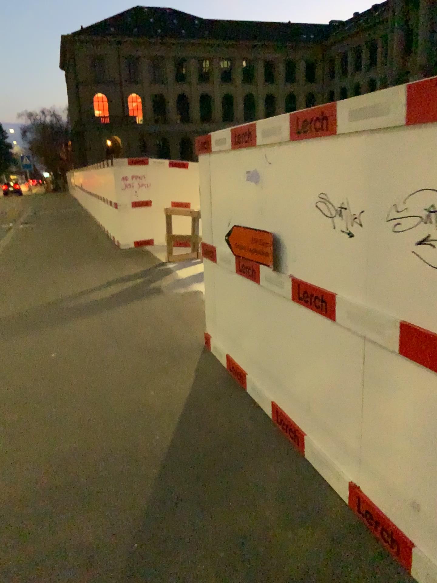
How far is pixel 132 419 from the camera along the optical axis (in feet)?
12.1

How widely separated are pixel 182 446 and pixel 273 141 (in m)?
2.09

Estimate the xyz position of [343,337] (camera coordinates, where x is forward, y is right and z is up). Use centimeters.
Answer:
(254, 66, -27)

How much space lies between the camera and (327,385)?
275 cm

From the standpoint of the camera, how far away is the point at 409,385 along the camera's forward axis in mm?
2068

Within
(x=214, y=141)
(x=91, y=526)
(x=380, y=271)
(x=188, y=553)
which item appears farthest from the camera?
(x=214, y=141)

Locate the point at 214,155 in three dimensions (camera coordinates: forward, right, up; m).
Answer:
(4.14, -0.03, 1.11)

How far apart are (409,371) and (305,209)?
3.67 feet

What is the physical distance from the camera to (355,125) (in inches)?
85.9

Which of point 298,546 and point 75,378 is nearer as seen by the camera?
point 298,546

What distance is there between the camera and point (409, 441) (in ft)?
6.91

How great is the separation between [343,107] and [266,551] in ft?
7.02

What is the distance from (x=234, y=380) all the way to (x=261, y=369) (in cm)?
64

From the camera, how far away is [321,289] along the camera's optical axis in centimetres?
270

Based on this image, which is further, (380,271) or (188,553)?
(188,553)

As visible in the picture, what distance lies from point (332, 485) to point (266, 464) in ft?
1.47

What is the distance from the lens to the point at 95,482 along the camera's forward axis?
2.95 metres

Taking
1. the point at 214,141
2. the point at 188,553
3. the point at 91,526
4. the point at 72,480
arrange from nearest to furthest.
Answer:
the point at 188,553
the point at 91,526
the point at 72,480
the point at 214,141

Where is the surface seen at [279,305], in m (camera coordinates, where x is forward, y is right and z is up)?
(3.26, 0.42, -0.13)

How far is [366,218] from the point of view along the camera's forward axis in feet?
7.29

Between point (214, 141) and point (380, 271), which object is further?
point (214, 141)

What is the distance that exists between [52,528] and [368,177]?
7.88 feet

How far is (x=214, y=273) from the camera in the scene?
4508 millimetres
